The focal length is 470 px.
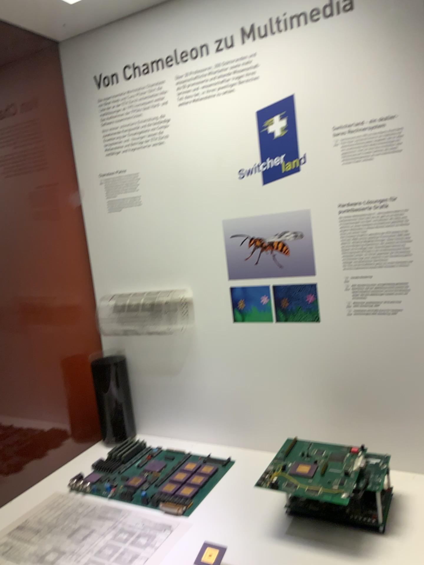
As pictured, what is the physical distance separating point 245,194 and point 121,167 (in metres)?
0.55

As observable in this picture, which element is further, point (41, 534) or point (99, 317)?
point (99, 317)

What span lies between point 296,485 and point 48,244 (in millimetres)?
977

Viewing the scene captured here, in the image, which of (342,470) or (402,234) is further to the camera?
(342,470)

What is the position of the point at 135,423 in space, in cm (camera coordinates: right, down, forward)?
(-22, 42, 134)

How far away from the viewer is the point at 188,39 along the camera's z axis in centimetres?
107

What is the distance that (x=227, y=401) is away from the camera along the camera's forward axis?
3.52ft

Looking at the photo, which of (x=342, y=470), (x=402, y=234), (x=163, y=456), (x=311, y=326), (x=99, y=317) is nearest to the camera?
(x=402, y=234)

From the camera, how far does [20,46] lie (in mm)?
1305

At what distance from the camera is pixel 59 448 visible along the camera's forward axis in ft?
4.95

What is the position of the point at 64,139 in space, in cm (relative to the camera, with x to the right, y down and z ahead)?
(-41, -39, 132)

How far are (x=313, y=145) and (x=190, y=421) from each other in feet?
2.62

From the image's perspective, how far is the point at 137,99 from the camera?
3.76 feet

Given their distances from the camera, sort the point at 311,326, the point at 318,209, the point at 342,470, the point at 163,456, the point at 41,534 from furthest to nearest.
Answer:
the point at 163,456
the point at 41,534
the point at 342,470
the point at 311,326
the point at 318,209

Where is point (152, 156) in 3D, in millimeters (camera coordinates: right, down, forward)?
(-132, -269, 1052)

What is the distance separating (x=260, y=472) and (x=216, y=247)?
0.51 m

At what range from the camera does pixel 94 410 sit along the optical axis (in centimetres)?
143

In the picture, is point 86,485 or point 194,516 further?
point 86,485

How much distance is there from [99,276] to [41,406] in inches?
21.5

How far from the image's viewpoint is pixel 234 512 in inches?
35.9

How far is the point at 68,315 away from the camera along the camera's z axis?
141 cm

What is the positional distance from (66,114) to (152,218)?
17.4 inches

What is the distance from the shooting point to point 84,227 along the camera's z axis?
1.31 metres
